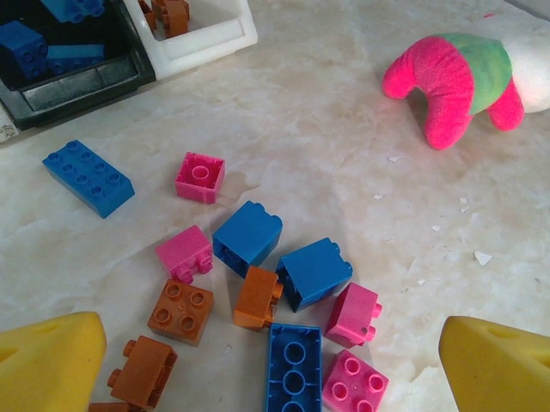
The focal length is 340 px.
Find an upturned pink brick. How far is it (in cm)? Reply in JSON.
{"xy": [200, 177], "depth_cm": 27.3}
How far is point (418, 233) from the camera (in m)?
0.282
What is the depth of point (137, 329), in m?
0.219
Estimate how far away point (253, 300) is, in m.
0.206
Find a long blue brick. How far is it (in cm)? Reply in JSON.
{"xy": [88, 178], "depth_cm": 25.2}
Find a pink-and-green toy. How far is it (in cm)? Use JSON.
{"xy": [455, 77], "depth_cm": 30.0}
